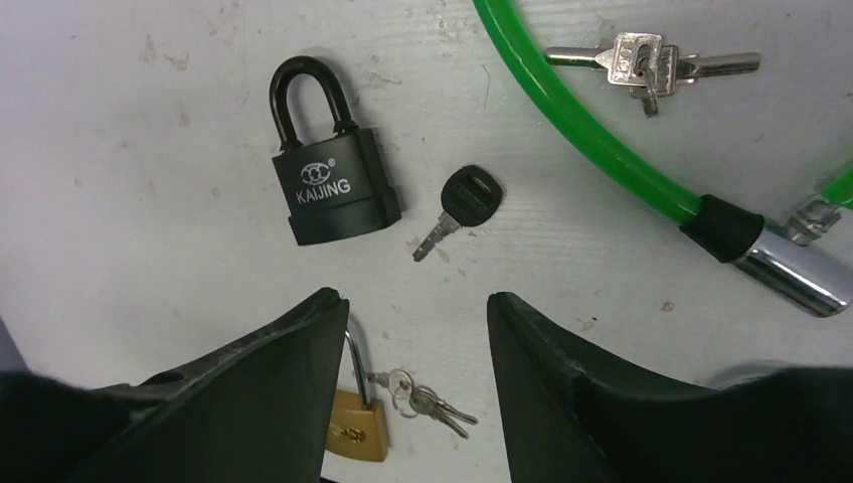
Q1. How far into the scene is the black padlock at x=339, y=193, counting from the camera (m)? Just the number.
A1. 0.207

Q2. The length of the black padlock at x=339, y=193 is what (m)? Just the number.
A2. 0.087

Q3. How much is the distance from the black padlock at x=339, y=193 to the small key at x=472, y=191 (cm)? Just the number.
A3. 6.2

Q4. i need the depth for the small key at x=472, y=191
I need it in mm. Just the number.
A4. 204

